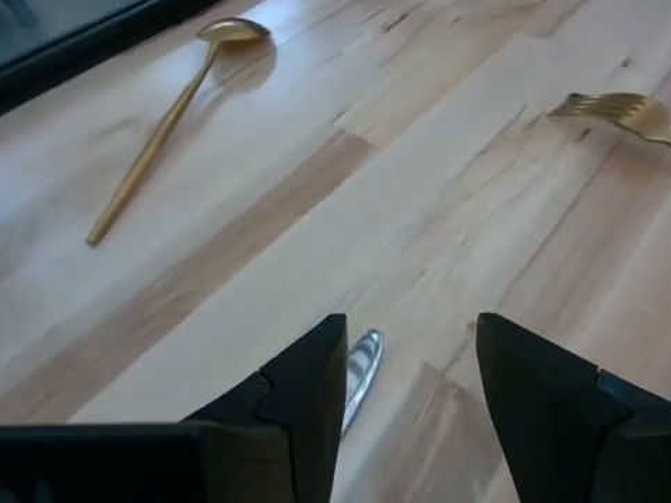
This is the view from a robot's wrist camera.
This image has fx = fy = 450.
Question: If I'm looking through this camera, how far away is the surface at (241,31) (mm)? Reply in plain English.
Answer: I'd estimate 318 millimetres.

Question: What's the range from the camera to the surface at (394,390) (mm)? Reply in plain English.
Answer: It's roughly 165 millimetres from the lens.

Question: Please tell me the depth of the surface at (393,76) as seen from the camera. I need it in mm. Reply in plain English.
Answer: About 287 millimetres.

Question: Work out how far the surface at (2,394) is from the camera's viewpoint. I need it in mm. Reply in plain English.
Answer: I'd say 188 millimetres.

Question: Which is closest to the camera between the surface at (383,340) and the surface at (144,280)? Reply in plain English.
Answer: It looks like the surface at (383,340) is nearer.

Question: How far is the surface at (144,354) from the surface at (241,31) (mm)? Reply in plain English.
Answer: About 233 millimetres apart.

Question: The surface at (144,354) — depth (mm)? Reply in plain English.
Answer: It's 190 millimetres away.

